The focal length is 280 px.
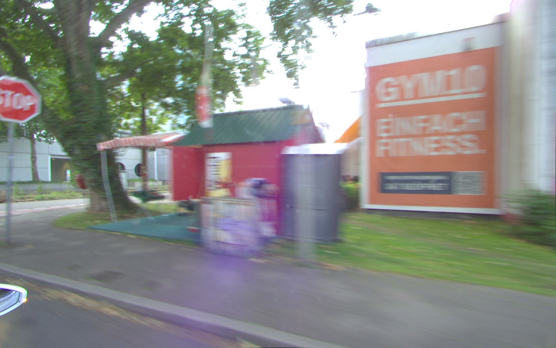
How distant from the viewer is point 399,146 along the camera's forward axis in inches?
426

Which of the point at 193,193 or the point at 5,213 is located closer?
the point at 193,193

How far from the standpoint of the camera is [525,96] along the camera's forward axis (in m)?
7.72

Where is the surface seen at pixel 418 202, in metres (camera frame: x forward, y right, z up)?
(10.60, 5.23, -0.82)

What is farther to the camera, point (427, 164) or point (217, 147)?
point (427, 164)

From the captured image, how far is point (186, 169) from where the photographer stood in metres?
6.97

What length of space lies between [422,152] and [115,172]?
35.3 ft

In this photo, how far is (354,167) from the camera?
25985 mm

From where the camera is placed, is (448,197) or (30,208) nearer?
(448,197)

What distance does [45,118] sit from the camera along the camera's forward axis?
845cm

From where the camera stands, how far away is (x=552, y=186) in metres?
7.53

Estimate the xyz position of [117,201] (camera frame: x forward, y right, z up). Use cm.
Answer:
(928, -525, -70)

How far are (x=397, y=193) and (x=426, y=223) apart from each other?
6.48ft

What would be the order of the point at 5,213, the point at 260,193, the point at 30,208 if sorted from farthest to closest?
1. the point at 30,208
2. the point at 5,213
3. the point at 260,193

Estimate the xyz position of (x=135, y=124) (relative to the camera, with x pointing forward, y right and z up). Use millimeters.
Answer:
(15788, -7950, 2941)

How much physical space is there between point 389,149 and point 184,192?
7841 mm

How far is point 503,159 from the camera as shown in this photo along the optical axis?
9.52 metres

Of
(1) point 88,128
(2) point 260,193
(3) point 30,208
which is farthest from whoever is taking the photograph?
(3) point 30,208

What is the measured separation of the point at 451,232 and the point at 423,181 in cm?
311

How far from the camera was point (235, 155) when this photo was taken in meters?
6.74

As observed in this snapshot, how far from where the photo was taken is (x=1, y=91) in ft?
19.6

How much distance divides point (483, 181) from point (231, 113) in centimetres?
876

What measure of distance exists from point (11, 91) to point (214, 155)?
4438 millimetres
